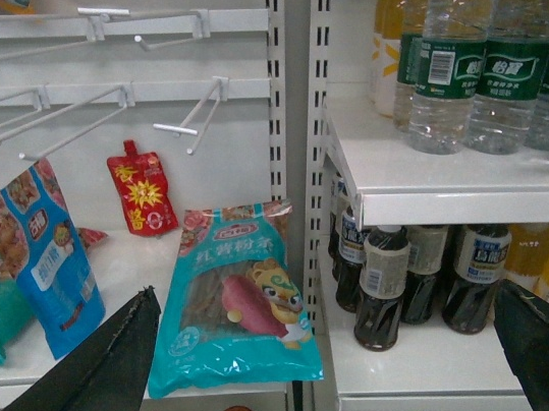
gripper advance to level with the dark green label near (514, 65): 34.8 centimeters
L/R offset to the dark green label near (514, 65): Right: 22.2 centimeters
